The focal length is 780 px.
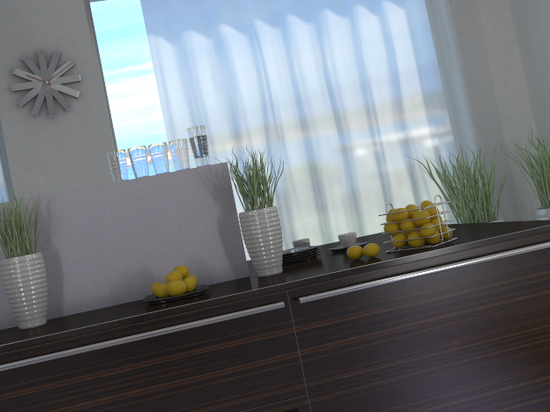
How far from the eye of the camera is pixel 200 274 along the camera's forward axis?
9.60 feet

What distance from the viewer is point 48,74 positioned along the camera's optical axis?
552 centimetres

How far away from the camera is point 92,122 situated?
565 cm

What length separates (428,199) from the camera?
6.46 meters

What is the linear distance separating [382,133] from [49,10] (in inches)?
110

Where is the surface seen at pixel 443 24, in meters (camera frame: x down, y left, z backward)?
(-1.51, -1.39, -6.53)

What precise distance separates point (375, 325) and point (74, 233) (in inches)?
44.1

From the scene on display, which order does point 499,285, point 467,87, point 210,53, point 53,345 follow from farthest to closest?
point 467,87, point 210,53, point 499,285, point 53,345

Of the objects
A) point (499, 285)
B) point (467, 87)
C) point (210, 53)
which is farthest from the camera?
point (467, 87)

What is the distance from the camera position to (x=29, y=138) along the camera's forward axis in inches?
217

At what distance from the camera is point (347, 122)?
6321 mm

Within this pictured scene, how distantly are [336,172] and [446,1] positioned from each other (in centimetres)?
178

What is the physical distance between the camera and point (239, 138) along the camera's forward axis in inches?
238

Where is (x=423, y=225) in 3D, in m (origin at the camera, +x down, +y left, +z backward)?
(0.07, -0.52, -2.80)

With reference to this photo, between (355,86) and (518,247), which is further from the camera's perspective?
(355,86)

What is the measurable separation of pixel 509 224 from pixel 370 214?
321 centimetres

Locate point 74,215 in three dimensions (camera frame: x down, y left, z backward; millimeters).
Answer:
(36, 734, -2805)

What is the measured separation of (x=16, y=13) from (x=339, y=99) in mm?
2595

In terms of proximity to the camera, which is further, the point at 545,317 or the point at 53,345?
the point at 545,317

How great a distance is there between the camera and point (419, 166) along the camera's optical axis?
646cm

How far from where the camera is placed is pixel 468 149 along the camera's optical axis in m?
5.93

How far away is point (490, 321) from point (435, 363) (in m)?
0.25

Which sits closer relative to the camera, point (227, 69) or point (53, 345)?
point (53, 345)
